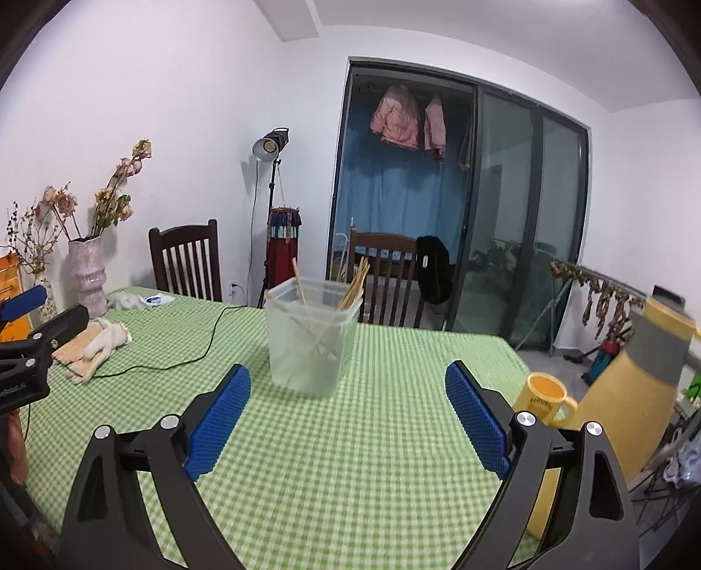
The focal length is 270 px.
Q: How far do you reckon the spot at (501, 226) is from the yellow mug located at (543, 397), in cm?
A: approx. 197.4 cm
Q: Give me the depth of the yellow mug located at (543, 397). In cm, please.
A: approx. 36.2 cm
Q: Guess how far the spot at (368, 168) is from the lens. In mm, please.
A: approx. 2951 mm
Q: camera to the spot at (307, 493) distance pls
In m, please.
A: approx. 0.269 m
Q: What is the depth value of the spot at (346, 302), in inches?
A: approx. 20.1 in
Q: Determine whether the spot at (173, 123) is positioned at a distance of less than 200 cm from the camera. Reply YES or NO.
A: YES
